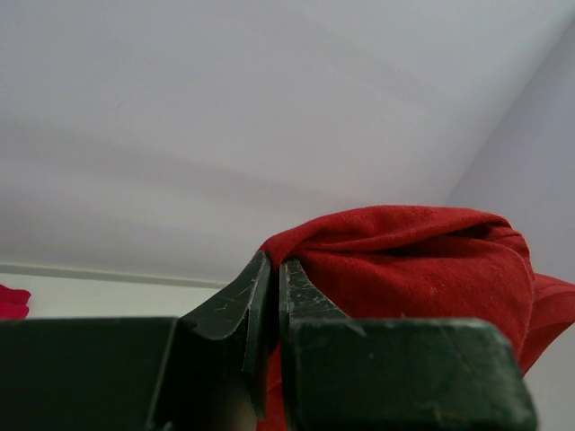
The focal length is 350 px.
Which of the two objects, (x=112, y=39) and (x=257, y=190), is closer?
(x=112, y=39)

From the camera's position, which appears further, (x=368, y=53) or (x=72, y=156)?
(x=368, y=53)

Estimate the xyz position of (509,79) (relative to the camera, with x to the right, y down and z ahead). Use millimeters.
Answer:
(528, -339, 836)

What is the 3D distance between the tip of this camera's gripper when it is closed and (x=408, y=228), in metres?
0.057

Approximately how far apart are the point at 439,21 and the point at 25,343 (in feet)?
2.760

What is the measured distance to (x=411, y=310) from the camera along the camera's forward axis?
0.411ft

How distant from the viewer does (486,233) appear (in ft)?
0.503

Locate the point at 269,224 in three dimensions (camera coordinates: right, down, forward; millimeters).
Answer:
(-48, 11, 841)

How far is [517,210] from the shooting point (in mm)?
822

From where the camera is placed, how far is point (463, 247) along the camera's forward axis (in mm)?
147

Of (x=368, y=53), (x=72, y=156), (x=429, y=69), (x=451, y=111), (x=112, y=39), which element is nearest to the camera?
(x=112, y=39)

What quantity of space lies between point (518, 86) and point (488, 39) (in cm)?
18.1

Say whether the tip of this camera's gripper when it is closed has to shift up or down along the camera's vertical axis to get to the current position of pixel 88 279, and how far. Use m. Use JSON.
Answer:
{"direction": "down", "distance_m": 0.103}

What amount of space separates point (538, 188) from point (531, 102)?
21.4 centimetres

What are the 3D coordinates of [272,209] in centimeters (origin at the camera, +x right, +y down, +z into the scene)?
(-4.0, -2.5, 81.8)

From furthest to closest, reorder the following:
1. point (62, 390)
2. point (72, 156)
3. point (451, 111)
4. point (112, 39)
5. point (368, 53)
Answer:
point (451, 111) > point (368, 53) > point (72, 156) > point (112, 39) > point (62, 390)

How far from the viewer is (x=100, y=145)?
61.2 cm

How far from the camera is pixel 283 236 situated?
141mm

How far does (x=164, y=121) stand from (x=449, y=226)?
58.9 centimetres

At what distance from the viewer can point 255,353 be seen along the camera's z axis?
7.9 cm

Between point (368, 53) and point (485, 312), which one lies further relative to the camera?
point (368, 53)

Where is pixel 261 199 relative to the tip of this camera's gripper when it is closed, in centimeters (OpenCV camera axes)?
(-5.8, -6.3, 64.4)

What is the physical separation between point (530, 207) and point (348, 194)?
0.415m

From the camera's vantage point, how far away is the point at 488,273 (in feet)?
0.447

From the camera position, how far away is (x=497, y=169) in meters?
0.881

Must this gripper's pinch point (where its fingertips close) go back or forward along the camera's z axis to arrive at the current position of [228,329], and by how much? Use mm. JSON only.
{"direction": "back", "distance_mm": 80}

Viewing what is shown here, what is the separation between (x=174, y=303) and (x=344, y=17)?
652 mm
